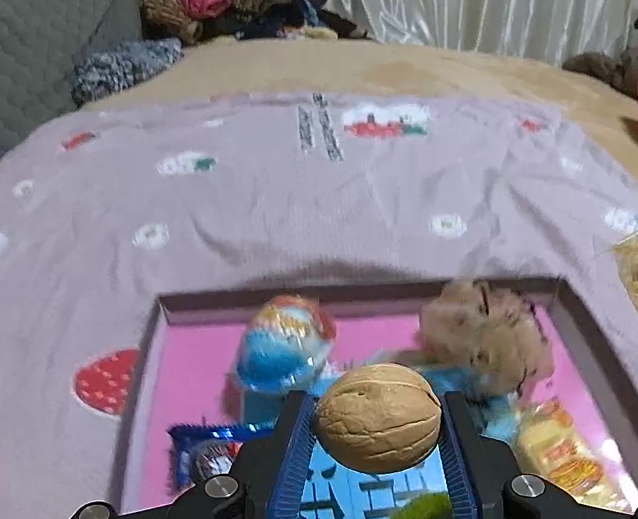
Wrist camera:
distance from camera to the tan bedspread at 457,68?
102.4 cm
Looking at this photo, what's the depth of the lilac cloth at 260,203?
42.0 cm
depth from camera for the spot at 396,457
9.9 cm
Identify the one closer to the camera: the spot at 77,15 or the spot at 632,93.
the spot at 77,15
